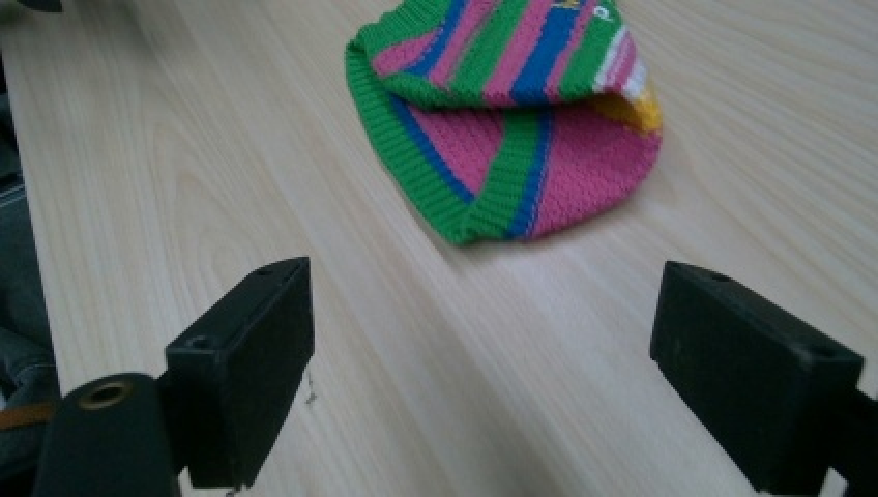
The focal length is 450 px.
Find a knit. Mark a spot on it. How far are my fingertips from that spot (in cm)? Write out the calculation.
Where the fingertips would meet: pixel (474, 274), depth ≈ 11.2 cm
Knit: pixel (502, 90), depth ≈ 18.9 cm
Ahead = object depth - fingertip depth = 18.9 - 11.2 = 7.7 cm
Right of the fingertips ≈ 1.8 cm
Down from the fingertips ≈ -7.3 cm
Straight-line distance = sqrt(ahead^2 + right^2 + down^2) = sqrt(7.7^2 + 1.8^2 + (-7.3)^2) = 10.8 cm
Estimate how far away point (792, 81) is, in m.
0.205
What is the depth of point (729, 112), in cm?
20.0
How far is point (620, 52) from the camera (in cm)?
18.9
